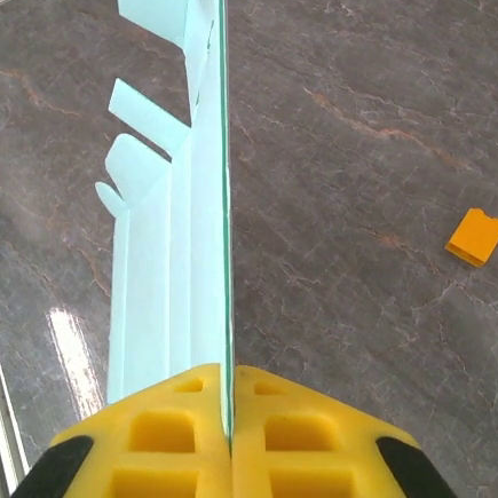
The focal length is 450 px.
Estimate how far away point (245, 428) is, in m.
0.07
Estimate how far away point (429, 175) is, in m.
0.41
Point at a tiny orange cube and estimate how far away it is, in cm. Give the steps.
Position in the image: (475, 236)
Opposite edges: (462, 259), (489, 216)
Size in the image = sqrt((489 - 462)^2 + (259 - 216)^2) = 51 px
True size ≈ 4.3 cm
Distance from the camera = focal length * true size / size in the image = 450 * 4.3 / 51 = 37.9 cm
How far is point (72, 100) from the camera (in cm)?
51.4
